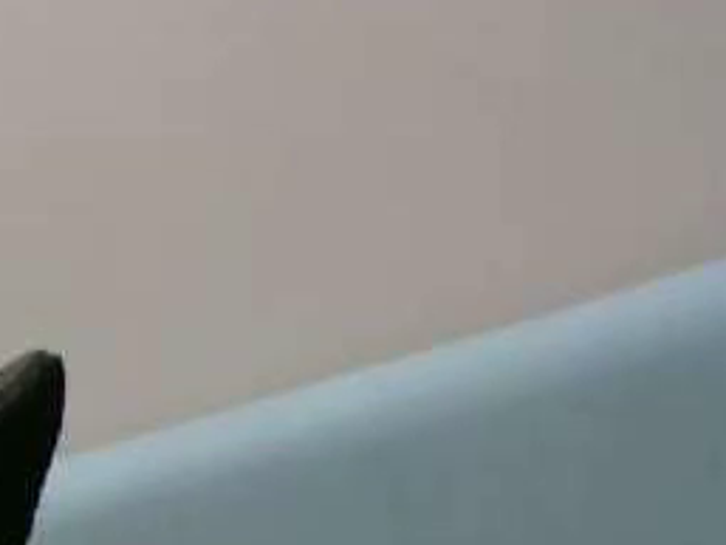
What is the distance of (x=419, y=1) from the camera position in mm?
929

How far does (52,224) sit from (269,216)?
280 mm

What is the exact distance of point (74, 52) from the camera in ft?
3.439

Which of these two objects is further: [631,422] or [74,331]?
[74,331]

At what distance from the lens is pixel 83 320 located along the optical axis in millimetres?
1085

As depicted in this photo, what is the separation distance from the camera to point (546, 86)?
90.2 cm

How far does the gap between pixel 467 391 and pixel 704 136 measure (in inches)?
11.05

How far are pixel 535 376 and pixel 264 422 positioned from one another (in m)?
0.273

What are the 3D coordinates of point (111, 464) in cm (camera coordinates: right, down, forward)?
(-27.5, 15.8, 98.2)

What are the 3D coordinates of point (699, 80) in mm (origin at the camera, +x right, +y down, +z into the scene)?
(305, -128, 863)

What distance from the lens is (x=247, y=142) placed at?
0.998 meters

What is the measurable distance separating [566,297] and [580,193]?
0.077 m

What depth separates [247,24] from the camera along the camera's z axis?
3.227ft

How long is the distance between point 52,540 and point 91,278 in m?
0.233

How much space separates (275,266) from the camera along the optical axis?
3.291 ft

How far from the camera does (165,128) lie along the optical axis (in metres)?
1.025

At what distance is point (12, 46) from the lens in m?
1.072

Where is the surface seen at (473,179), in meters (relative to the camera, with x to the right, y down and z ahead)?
(0.108, -0.066, 0.931)
